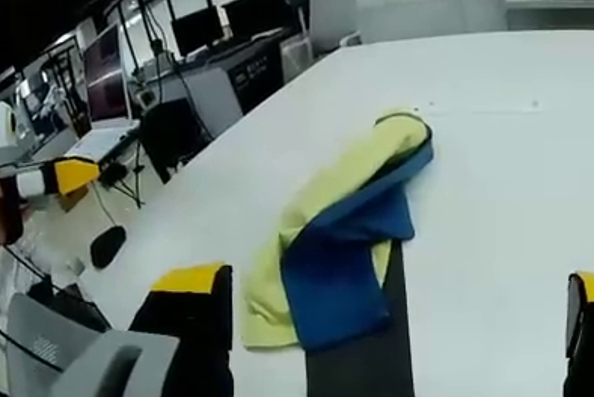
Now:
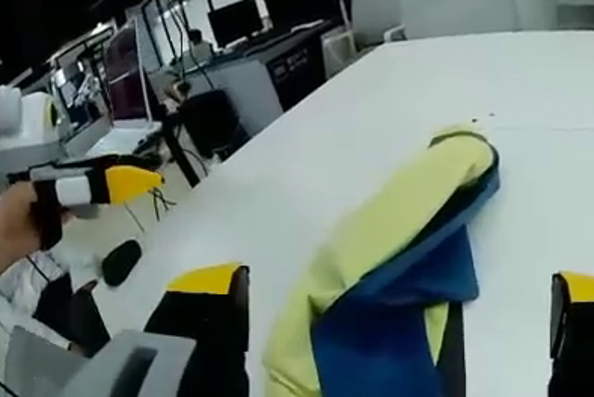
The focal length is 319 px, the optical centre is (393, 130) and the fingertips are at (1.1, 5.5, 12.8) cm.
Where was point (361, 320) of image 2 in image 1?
[320, 254]
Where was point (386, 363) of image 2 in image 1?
[342, 287]
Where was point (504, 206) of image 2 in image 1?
[438, 174]
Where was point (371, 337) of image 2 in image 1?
[329, 267]
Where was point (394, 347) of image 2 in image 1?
[347, 275]
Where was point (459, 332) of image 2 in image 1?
[399, 264]
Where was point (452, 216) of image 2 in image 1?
[389, 171]
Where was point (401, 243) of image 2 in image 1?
[349, 190]
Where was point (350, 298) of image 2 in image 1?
[309, 231]
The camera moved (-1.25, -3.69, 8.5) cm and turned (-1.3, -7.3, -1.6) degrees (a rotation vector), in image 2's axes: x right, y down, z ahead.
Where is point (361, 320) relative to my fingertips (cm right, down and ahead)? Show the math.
In image 1: (320, 254)
Lens distortion: too large to triangulate
Estimated depth ≈ 22.1 cm
Right of the camera ≈ -2.6 cm
Down from the camera ≈ 15.2 cm
From the fingertips = (right, down, depth) − fingertips = (-2.6, 15.2, 22.1) − (1.1, 5.5, 12.8) = (-3.7, 9.7, 9.3) cm
Between the fingers? no
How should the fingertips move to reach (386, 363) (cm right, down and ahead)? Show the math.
In image 1: (342, 287)
Lens distortion: too large to triangulate
Estimated depth ≈ 20.5 cm
Right of the camera ≈ -0.5 cm
Down from the camera ≈ 18.6 cm
From the fingertips = (right, down, depth) − fingertips = (-0.5, 18.6, 20.5) − (1.1, 5.5, 12.8) = (-1.6, 13.1, 7.7) cm
Between the fingers? no
